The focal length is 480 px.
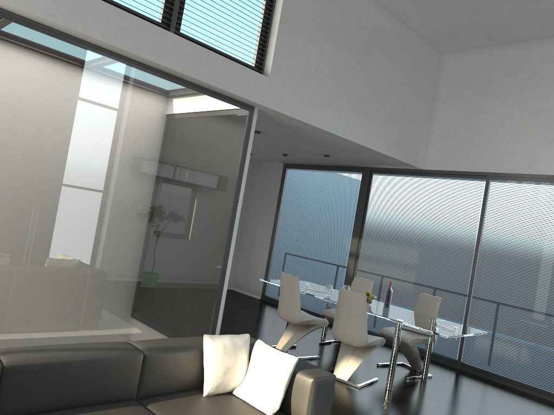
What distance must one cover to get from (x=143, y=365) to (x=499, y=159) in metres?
5.50

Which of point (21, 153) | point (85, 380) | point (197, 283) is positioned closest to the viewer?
point (85, 380)

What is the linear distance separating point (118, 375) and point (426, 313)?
4277 mm

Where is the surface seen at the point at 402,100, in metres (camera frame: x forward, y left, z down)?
(6.72, -1.76, -1.50)

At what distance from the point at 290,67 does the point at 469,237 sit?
3.49m

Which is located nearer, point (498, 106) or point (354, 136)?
point (354, 136)

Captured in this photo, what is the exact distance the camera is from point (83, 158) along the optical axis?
12.7 ft

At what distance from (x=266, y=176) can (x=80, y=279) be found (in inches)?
239

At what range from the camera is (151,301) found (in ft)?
14.5

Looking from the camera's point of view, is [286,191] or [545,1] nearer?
[545,1]

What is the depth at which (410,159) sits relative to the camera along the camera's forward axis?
7018 millimetres

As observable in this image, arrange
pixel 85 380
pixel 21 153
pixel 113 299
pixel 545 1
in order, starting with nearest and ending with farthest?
pixel 85 380, pixel 21 153, pixel 113 299, pixel 545 1

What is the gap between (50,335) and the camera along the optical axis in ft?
12.6

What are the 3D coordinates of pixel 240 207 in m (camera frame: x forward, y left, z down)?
(5.06, 0.39, 0.00)

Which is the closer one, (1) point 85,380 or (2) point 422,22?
(1) point 85,380

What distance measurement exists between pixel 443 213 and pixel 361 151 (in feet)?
5.10

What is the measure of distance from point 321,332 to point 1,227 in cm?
497

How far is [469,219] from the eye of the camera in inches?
263

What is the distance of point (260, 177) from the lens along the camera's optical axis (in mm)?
9850

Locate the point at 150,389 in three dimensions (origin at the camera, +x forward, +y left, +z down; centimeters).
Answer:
(287, 75, 109)

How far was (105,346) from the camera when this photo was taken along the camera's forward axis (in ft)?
9.05

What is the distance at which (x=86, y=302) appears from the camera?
4.01 metres

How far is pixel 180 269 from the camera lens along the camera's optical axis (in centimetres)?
462
